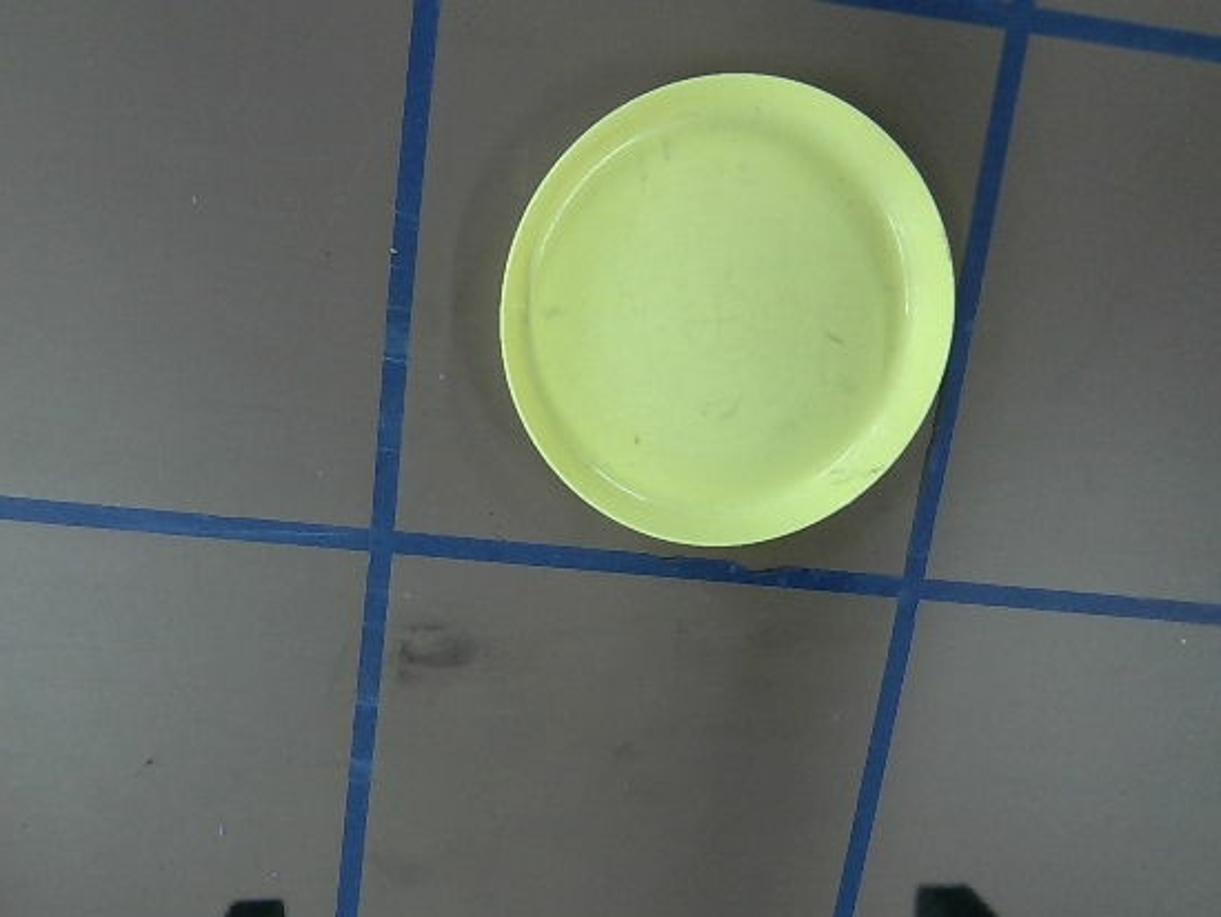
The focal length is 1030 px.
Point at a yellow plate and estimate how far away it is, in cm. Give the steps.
Position in the image: (729, 309)
Opposite edges: (727, 74), (727, 547)
Span in pixels = 547 - 74 = 473 px
Physical span ~ 18.7 cm
Distance from the camera = focal length * physical span / span in pixels = 1030 * 18.7 / 473 = 40.7 cm
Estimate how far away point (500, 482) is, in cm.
43.7
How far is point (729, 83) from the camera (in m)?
0.393
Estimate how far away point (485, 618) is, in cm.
45.0
